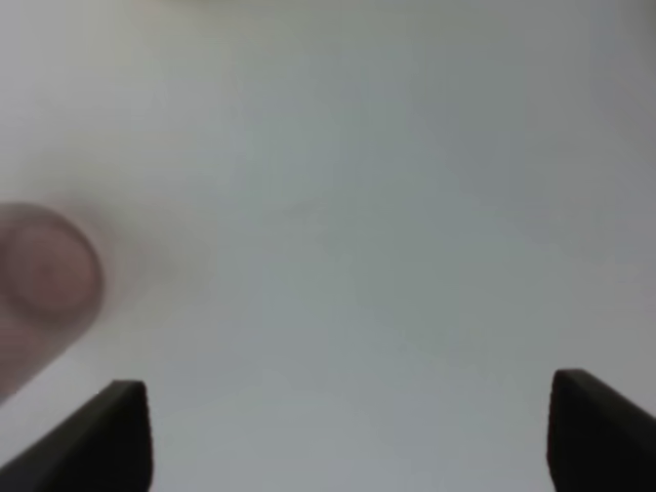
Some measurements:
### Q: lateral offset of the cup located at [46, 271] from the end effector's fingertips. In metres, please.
left by 0.121 m

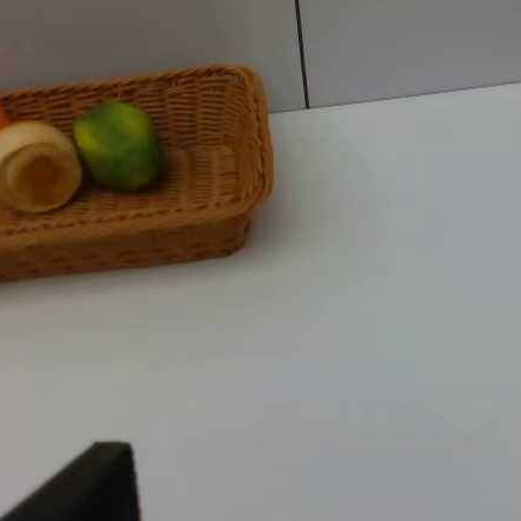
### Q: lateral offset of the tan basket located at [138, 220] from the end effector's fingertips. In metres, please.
left by 0.134 m

